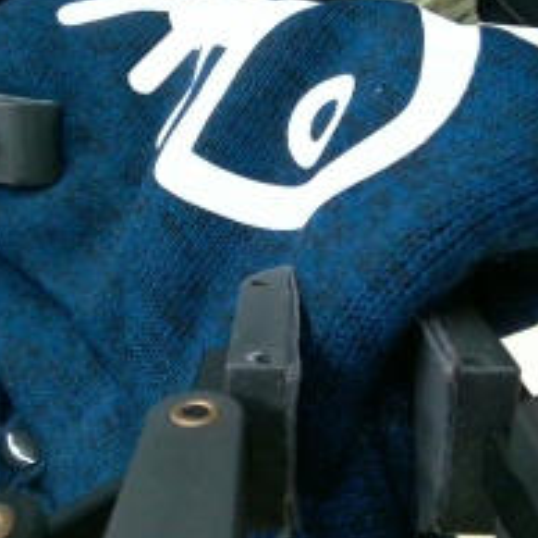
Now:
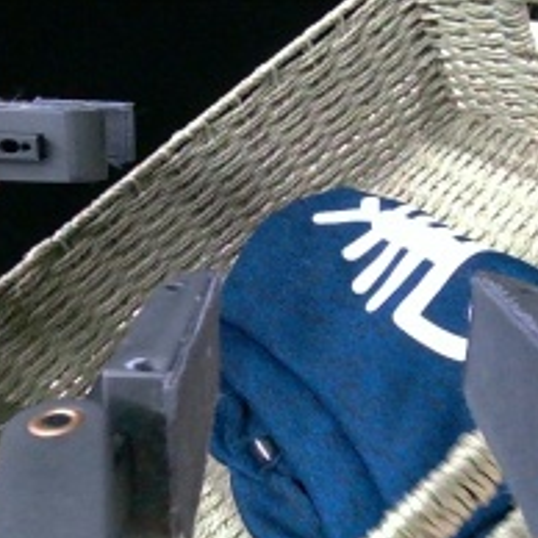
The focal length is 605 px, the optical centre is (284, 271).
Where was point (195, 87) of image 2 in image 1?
hidden
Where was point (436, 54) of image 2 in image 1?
hidden
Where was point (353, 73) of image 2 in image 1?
hidden
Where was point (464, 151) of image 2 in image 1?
hidden
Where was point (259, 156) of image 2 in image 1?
hidden
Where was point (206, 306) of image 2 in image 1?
moved
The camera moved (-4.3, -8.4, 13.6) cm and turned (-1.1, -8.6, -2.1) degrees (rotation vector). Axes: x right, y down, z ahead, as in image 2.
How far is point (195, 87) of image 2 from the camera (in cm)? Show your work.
Same point in image 1: hidden, so can't triangulate
Estimated depth ≈ 97.3 cm
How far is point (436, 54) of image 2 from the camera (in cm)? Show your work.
Same point in image 1: hidden, so can't triangulate
Estimated depth ≈ 40.6 cm
